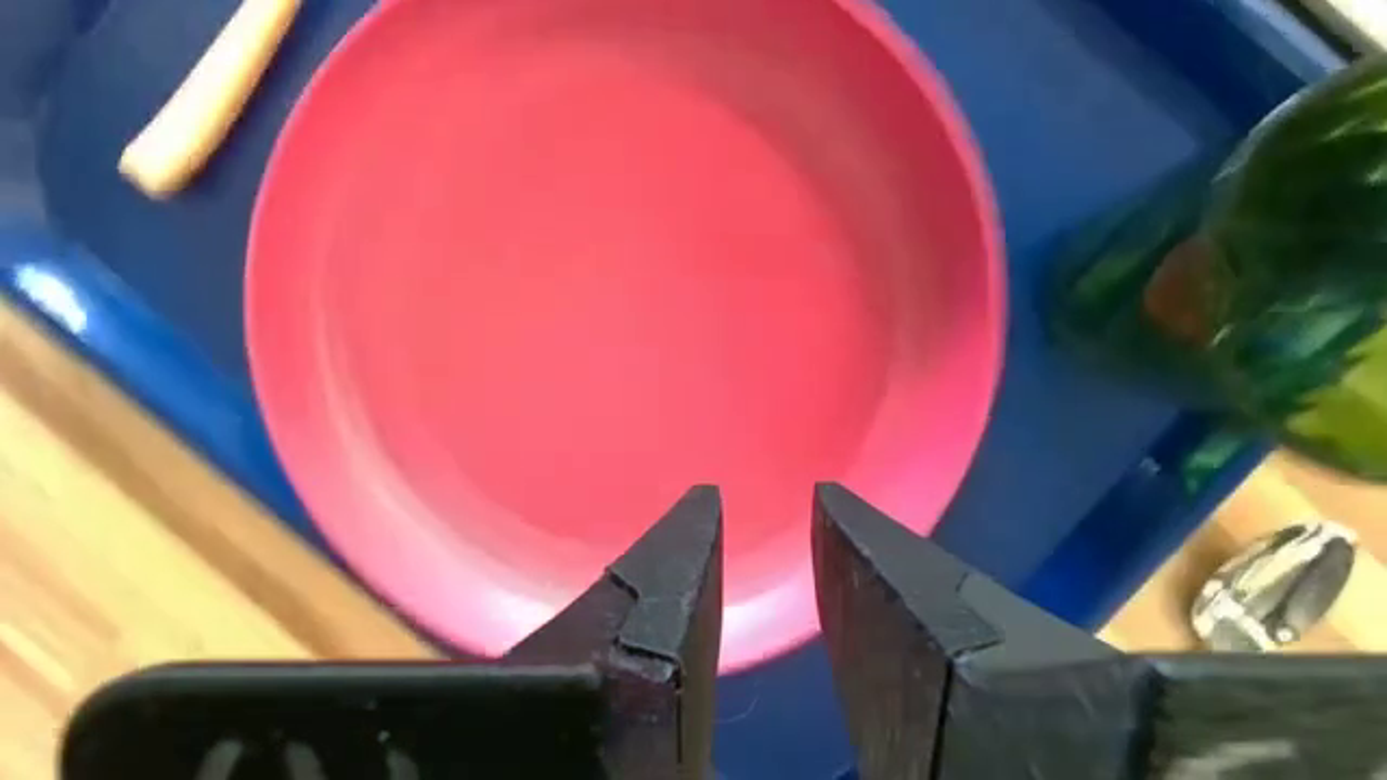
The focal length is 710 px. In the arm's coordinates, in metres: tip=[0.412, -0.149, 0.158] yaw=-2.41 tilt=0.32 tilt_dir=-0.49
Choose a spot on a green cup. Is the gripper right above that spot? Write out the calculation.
Green cup: pixel (1268, 261)
Spot straight below the gripper: (782, 417)
Error right in the image ≈ 0.103 m
Error up in the image ≈ 0.045 m
Image right, in the arm's axes = (cos(yaw), sin(yaw)) = (cos(-2.41), sin(-2.41)) = (-0.744, -0.668)
Image up, in the arm's axes = (-sin(yaw), cos(yaw)) = (0.668, -0.744)
Move = error right × image right + error up × image up = 0.103 × (-0.744, -0.668) + 0.045 × (0.668, -0.744) = (-0.047, -0.102) m
New position = tip + move = (0.412, -0.149) + (-0.047, -0.102) = (0.365, -0.251) m
Distance to move = √((-0.047)² + (-0.102)²) = 0.112 m
Lined up (within 0.02 m)? 0.112 ≥ 0.02, so no
